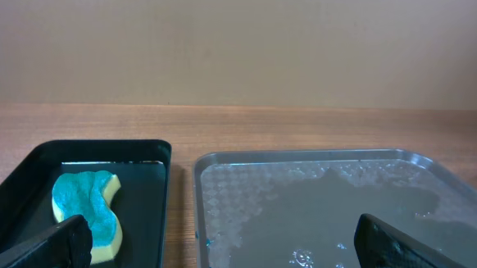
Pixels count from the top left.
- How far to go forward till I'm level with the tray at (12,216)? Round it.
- ~6 in
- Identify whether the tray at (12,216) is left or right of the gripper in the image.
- left
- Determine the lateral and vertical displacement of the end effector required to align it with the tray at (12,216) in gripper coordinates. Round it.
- 10 in left and 6 in down
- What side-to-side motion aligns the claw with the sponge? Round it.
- 6 in left
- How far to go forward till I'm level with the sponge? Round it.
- ~7 in
